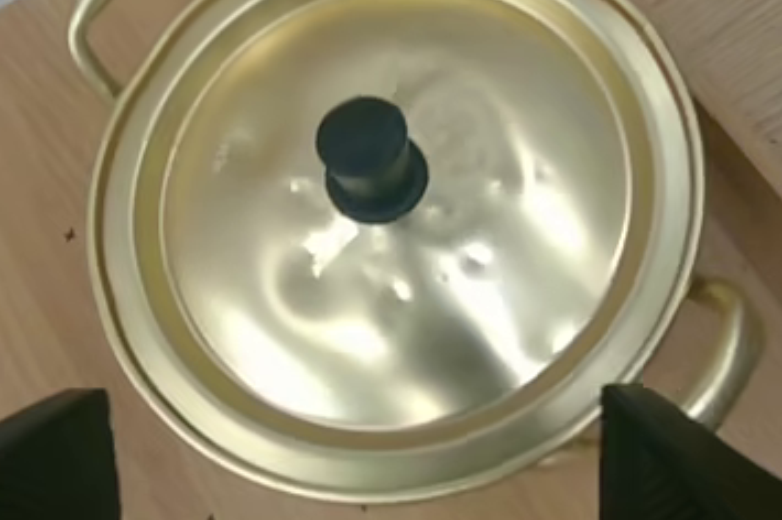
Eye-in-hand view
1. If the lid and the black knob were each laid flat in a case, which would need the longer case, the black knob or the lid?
The lid
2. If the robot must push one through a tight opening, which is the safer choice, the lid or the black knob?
The black knob
